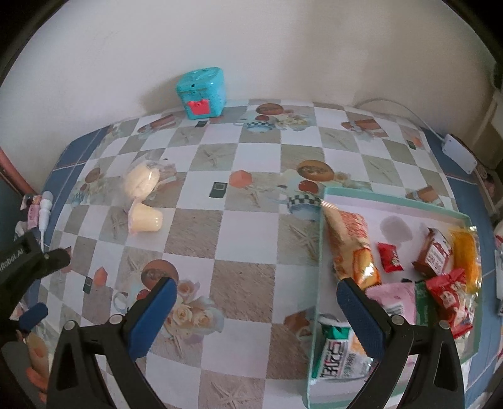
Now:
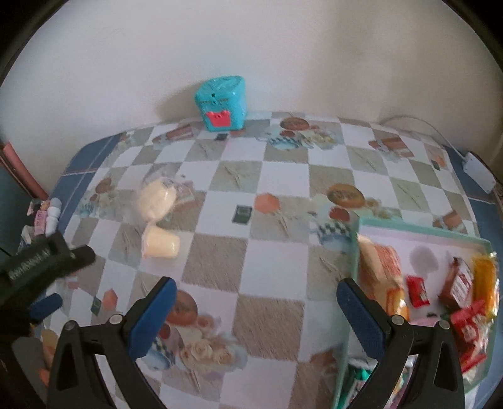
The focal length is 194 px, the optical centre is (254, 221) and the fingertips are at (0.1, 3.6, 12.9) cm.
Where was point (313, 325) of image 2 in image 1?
[285, 288]
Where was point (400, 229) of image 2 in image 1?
[369, 198]
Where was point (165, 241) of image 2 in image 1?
[149, 216]
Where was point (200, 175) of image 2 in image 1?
[181, 158]
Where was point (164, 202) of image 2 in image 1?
[148, 182]
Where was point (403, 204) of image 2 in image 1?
[373, 178]
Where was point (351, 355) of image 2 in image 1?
[321, 313]
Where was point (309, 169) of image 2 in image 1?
[281, 148]
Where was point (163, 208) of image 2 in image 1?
[148, 188]
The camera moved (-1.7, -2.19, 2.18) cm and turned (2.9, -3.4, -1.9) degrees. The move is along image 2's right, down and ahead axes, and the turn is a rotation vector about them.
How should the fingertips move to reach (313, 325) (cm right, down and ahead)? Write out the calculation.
Match in image 1: (285, 288)
Lens distortion: too large to triangulate
Estimated depth ~ 16.2 cm
Right of the camera ~ 5.7 cm
Down from the camera ~ 10.1 cm
Offset = (right, down, depth) - fingertips = (5.7, 10.1, 16.2) - (0.1, 3.6, 12.9) = (5.6, 6.5, 3.3) cm
Is that point where the fingertips would close? no
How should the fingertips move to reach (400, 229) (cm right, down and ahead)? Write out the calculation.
Match in image 1: (369, 198)
Lens distortion: too large to triangulate
Estimated depth ~ 17.9 cm
Right of the camera ~ 17.1 cm
Down from the camera ~ 0.9 cm
Offset = (right, down, depth) - fingertips = (17.1, 0.9, 17.9) - (0.1, 3.6, 12.9) = (17.0, -2.7, 5.0) cm
Is that point where the fingertips would close? no
